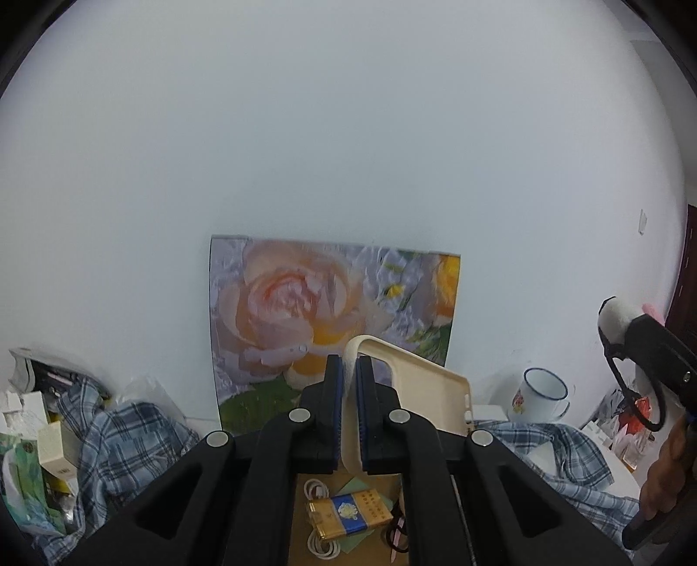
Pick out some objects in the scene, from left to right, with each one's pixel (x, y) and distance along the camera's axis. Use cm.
clear plastic bag: [147, 389]; 29.2 cm
floral picture panel: [278, 308]; 28.7 cm
yellow cigarette pack: [339, 516]; 21.5 cm
white enamel mug: [539, 394]; 36.1 cm

